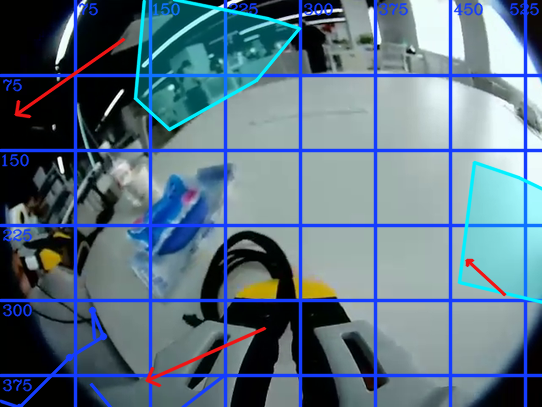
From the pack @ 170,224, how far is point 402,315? 0.284 m
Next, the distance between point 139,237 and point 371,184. 0.319 m
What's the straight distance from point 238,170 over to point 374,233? 0.226 m
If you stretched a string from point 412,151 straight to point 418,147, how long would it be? 0.024 m
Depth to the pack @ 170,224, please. 0.218 m
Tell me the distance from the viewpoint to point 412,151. 0.209 m
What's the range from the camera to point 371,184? 0.194 m
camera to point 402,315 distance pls 0.095 m
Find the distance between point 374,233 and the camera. 0.154 m
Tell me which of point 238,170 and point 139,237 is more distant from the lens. point 238,170
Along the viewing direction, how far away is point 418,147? 0.212 m
